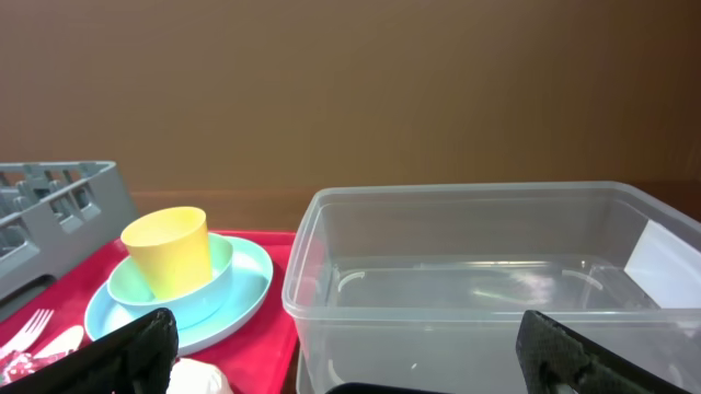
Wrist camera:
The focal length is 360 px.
Which one is closer to the lens, the cup seen at 168,252 or the tub seen at 494,286, in this image?
1) the cup 2) the tub
1) the cup
Which one is closer to the lens, the surface at 217,322 or the surface at 66,37, in this image?
1) the surface at 66,37 2) the surface at 217,322
2) the surface at 217,322
Which one is closer to the lens, the surface at 275,126 or the surface at 536,222, in this image?
1) the surface at 536,222 2) the surface at 275,126
1) the surface at 536,222
Which one is closer to the lens, the surface at 95,128 or the surface at 629,51, in this image?
1) the surface at 629,51 2) the surface at 95,128
1) the surface at 629,51
need distance the cup seen at 168,252 to the tub seen at 494,286
1) 325 mm 2) 157 mm
1) 325 mm
How much distance separates the camera from the surface at 257,91?
1) 574 mm 2) 270 mm 3) 127 mm 4) 1222 mm
1) 574 mm
Give me the direct distance from the surface at 629,51 to the surface at 66,37.
1) 854 mm 2) 1663 mm
1) 854 mm
